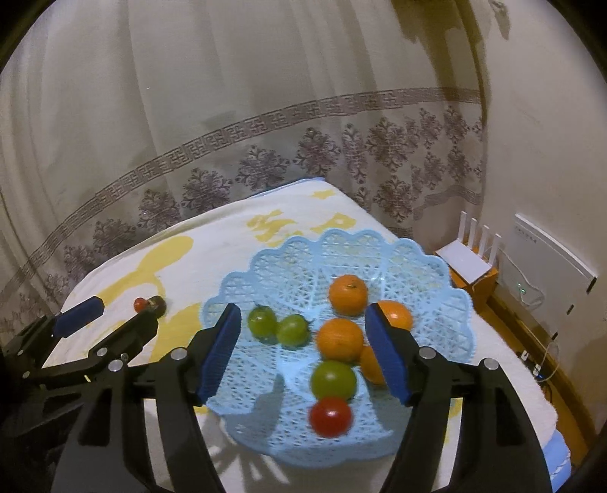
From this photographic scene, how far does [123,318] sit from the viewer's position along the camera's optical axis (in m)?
0.304

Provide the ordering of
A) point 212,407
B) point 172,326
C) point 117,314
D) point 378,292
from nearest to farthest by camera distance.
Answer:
point 212,407 < point 378,292 < point 172,326 < point 117,314

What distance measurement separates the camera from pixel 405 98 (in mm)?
540

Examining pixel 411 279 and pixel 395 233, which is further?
pixel 395 233

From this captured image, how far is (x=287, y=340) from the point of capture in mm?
195

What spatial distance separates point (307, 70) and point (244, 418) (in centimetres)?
65.4

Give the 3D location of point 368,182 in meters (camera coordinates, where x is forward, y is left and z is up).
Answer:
(0.563, -0.173, 0.169)

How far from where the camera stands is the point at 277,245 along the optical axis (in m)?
0.341

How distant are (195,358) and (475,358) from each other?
0.677 feet

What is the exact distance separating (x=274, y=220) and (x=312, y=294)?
0.613 ft

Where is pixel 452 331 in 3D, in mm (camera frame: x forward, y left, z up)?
(137, -112, -60)

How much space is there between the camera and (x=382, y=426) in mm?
110

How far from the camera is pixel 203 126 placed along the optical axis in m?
0.473

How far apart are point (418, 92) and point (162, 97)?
73.2cm

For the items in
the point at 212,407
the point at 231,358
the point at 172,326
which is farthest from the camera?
the point at 172,326

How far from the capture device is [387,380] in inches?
3.09

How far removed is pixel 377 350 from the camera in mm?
94

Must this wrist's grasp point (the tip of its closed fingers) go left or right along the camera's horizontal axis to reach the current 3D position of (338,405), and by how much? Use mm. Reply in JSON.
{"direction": "right", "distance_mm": 22}

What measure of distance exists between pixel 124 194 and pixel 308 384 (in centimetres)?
61.9

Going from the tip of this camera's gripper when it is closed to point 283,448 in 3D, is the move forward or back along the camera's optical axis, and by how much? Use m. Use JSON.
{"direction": "back", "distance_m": 0.031}

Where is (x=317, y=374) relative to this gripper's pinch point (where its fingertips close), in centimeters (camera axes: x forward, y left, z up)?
(1.8, -1.0, -5.2)

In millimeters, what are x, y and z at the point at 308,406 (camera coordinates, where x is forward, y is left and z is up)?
(148, -6, -120)

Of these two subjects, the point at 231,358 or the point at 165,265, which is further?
the point at 165,265

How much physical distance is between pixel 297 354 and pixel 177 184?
524 mm

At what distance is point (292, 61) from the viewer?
0.437 metres

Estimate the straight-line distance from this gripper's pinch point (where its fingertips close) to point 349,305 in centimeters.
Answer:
8.9

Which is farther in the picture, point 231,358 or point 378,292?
point 378,292
